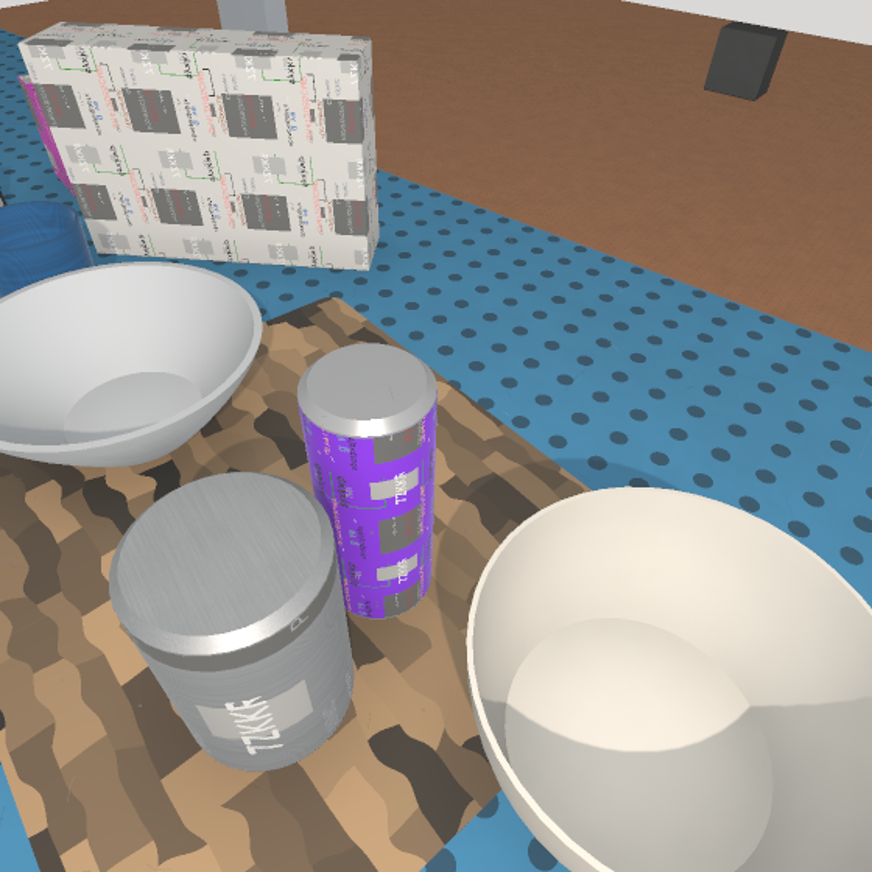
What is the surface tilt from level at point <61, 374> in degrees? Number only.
49

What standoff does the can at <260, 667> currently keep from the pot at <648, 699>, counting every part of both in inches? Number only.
2

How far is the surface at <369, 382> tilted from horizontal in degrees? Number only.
0

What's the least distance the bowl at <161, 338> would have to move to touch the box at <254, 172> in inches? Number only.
4

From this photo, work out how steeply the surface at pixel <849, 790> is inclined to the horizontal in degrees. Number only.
75

